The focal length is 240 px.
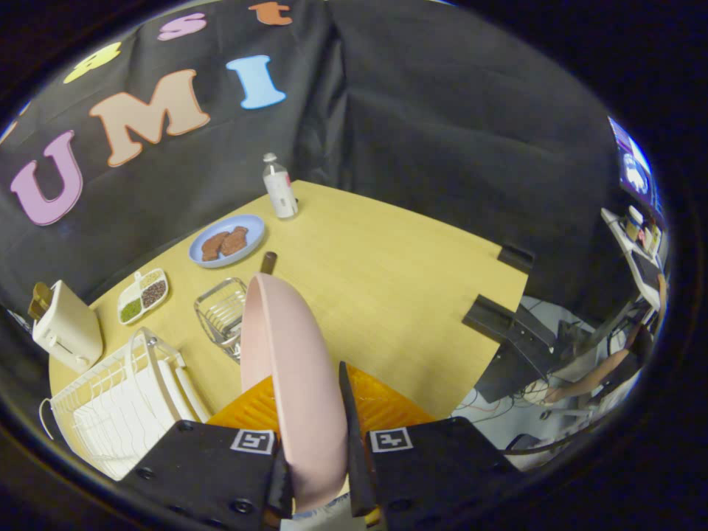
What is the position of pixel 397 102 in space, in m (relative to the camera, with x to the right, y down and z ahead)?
(0.200, -0.737, 0.734)

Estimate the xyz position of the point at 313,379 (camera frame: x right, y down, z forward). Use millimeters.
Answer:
(-14, 48, 79)

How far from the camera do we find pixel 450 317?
0.34m

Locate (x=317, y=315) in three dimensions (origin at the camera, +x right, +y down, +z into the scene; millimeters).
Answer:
(-55, 88, 360)

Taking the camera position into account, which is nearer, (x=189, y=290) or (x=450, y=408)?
(x=450, y=408)

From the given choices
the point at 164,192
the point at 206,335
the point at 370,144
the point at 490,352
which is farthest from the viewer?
the point at 370,144

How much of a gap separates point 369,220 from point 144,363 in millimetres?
604

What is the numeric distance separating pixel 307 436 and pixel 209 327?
0.27m

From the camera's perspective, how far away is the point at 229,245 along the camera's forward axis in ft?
1.70

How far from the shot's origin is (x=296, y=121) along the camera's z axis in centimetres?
76.1

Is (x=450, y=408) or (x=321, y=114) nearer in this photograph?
(x=450, y=408)

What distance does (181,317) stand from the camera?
14.16 inches

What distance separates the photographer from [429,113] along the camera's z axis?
2.308 ft

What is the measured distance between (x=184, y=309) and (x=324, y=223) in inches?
15.64

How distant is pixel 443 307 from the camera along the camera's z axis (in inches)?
13.99

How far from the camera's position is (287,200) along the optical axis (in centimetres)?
56.6

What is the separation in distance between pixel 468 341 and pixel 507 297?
134 mm

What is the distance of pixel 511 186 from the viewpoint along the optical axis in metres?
0.69

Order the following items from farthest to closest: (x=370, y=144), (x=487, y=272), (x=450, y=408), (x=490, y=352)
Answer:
(x=370, y=144), (x=487, y=272), (x=490, y=352), (x=450, y=408)

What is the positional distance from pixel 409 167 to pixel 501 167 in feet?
1.26

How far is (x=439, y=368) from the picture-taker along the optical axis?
27.0cm

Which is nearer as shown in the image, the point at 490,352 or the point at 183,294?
the point at 490,352

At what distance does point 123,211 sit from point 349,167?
0.95 m
